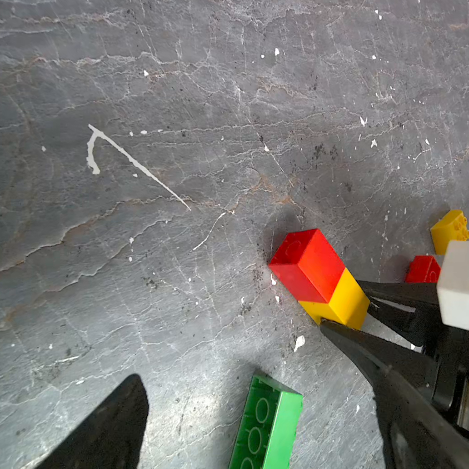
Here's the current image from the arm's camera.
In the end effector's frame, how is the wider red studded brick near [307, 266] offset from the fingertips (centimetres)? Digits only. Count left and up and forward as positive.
[-3.0, -2.8, 10.5]
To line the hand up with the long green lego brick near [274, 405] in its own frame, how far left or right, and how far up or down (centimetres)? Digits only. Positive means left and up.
[-0.7, -8.8]
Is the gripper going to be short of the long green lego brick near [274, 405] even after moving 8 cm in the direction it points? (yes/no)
no
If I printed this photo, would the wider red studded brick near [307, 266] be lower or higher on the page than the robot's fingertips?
higher
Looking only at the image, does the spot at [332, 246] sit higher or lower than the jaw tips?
higher
